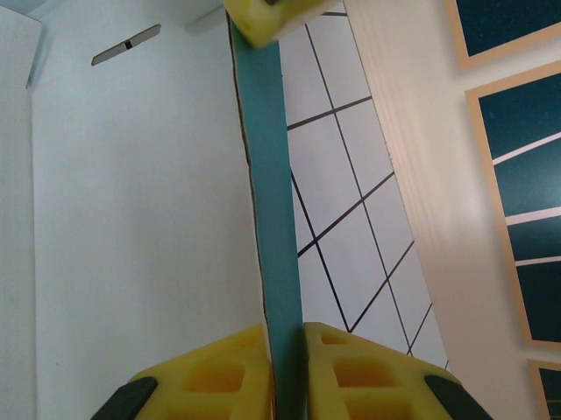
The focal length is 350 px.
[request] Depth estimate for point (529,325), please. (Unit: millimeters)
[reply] 423 mm
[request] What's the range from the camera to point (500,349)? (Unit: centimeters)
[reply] 45.8 cm
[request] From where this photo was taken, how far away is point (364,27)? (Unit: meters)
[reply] 0.402 m
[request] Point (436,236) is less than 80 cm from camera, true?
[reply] yes
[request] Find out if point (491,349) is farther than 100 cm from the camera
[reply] no
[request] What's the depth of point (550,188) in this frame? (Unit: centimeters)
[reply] 35.7 cm
